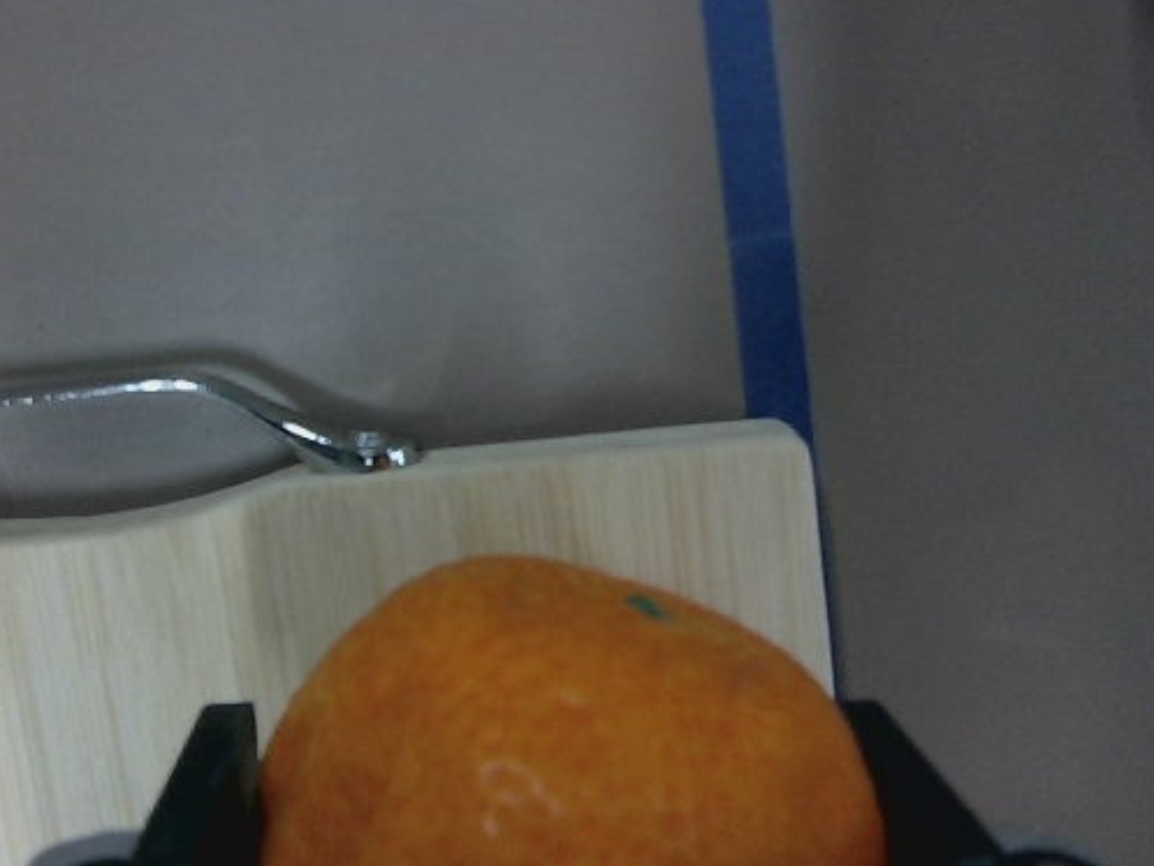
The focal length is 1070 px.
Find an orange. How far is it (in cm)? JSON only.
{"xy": [531, 735], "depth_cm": 11.8}
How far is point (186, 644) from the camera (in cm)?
17.5
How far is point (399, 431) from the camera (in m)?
0.176
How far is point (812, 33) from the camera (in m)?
0.159
